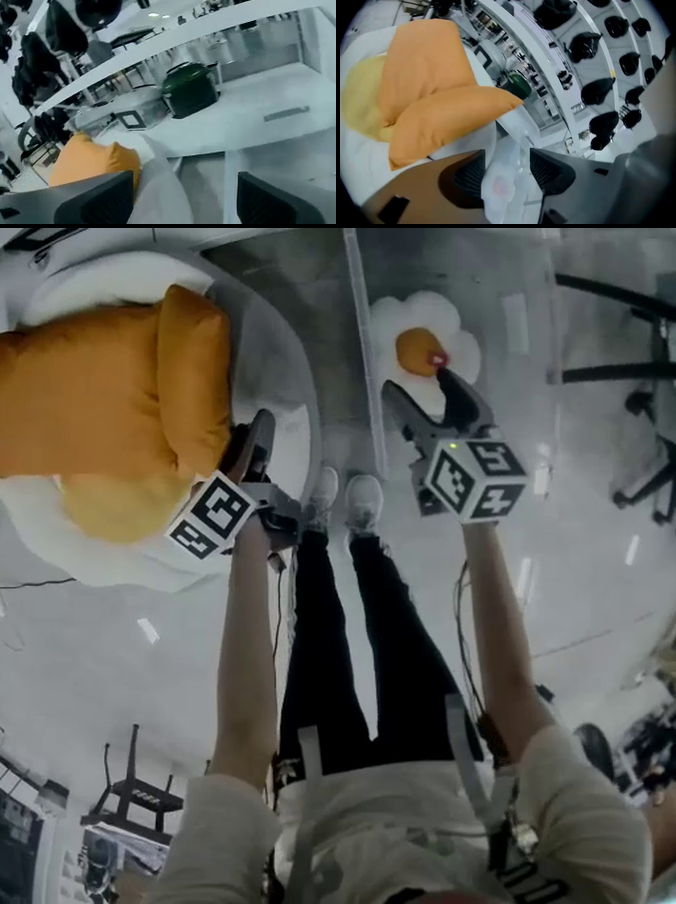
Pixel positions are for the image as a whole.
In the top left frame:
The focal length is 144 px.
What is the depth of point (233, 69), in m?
0.987
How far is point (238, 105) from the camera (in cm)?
71.4
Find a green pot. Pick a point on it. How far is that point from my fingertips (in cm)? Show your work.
Where the fingertips would meet: at (173, 170), depth ≈ 10.7 cm
Green pot: at (189, 88), depth ≈ 76.1 cm
Ahead = object depth − fingertip depth = 76.1 − 10.7 = 65.4 cm
Right of the fingertips ≈ 4.3 cm
Down from the fingertips ≈ -12.7 cm
Distance = √(ahead² + right² + down²) = √(65.4² + 4.3² + (-12.7)²) = 66.8 cm
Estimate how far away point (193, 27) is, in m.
0.366
